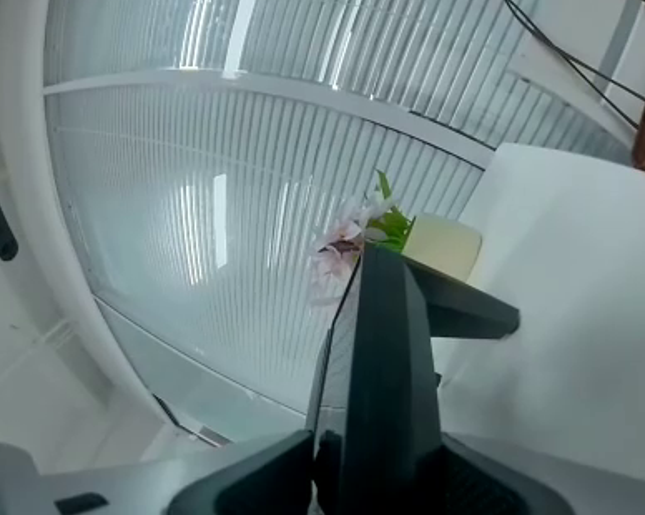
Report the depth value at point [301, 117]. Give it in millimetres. 456 millimetres.
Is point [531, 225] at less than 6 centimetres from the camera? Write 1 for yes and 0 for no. 0
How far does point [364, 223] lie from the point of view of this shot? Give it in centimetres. 24.2 centimetres.
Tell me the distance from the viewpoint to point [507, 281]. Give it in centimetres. 15.4 centimetres.
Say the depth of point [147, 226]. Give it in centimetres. 75.9 centimetres.
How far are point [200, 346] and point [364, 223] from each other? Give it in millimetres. 989 millimetres.
